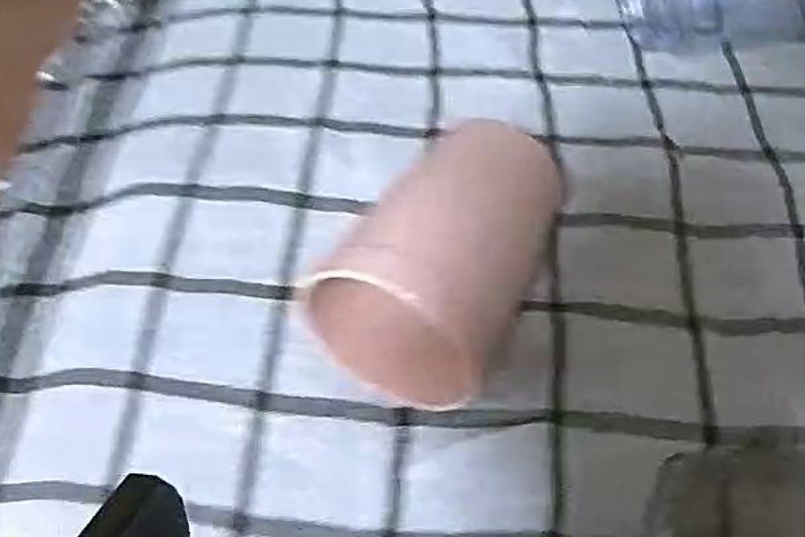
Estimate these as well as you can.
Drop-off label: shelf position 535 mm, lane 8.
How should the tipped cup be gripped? Grip it gently around its sides so the thin wall isn't crushed.
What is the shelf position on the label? The shelf position is 535 mm.
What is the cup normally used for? Holding drinks
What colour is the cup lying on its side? Pale pink
What does the pink cup at (431, 266) measure across? 69 millimetres
